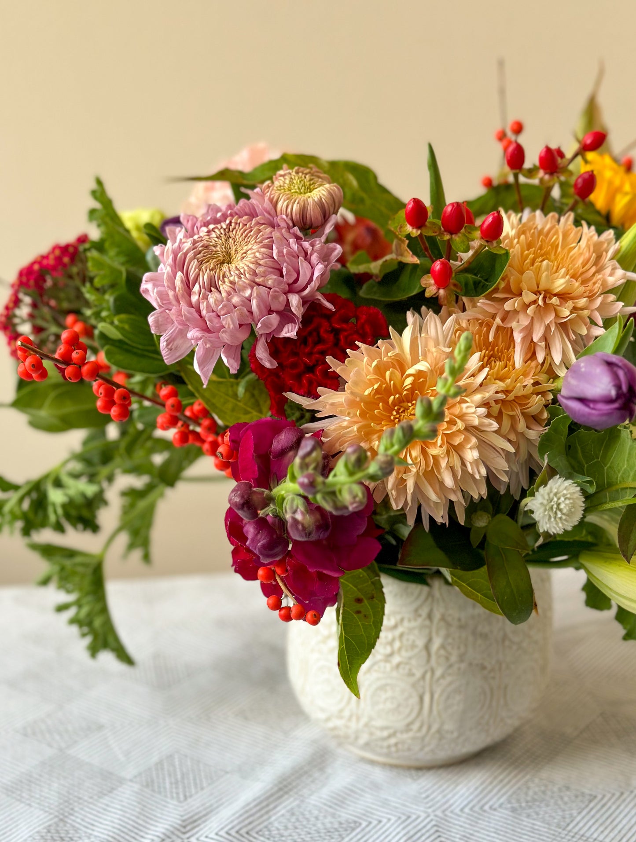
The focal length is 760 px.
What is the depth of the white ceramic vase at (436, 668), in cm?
47.5
